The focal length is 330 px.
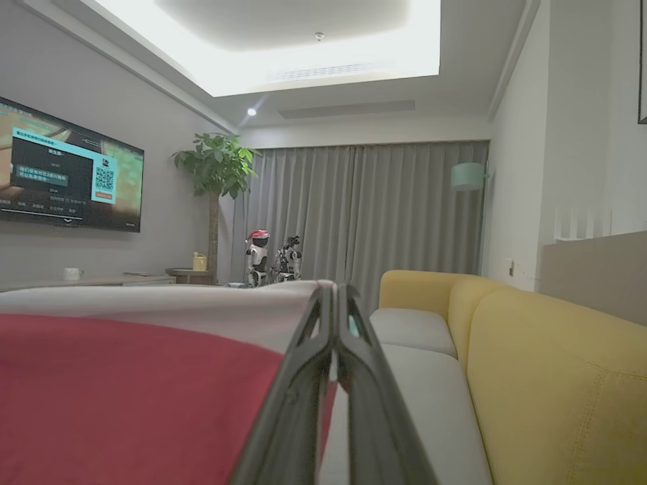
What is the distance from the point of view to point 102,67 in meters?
2.70

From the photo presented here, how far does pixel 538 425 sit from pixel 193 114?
12.999 ft

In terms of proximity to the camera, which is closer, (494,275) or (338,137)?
(494,275)

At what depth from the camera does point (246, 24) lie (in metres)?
2.74

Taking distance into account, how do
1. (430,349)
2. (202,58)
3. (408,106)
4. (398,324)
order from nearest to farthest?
(430,349)
(398,324)
(202,58)
(408,106)

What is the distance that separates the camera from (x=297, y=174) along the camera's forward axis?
4177 mm

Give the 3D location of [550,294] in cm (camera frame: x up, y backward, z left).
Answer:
(-22.6, -141.2, -100.0)

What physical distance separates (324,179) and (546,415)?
3.75 meters

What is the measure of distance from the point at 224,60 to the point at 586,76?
291.9 cm

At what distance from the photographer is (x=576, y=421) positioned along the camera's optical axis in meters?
0.41

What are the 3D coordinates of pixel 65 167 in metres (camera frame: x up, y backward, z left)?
(0.514, -2.324, 1.771)

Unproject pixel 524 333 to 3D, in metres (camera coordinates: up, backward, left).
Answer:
(-0.200, -0.705, -0.446)

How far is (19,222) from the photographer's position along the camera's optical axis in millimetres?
2063

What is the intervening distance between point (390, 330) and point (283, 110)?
3.03 metres

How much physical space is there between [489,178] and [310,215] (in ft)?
6.54

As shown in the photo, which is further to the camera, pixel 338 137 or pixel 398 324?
pixel 338 137

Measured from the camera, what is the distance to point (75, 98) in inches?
97.44

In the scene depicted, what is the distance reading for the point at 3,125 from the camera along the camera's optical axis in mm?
1978

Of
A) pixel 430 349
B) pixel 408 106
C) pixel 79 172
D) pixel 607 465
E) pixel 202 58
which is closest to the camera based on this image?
pixel 607 465

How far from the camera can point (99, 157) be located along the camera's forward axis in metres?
2.57

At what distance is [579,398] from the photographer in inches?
16.67

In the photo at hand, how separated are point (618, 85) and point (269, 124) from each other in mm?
3542

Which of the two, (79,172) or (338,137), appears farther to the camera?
(338,137)
